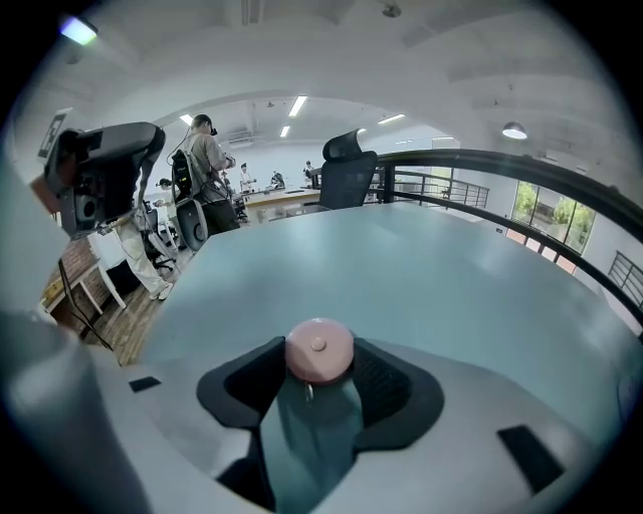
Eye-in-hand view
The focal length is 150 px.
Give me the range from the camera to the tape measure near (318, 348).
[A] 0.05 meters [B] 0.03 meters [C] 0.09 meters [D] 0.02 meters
[C]
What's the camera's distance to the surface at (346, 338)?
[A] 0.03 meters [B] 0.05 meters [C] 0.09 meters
[C]
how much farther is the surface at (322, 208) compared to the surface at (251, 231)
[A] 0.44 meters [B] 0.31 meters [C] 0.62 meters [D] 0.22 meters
[C]
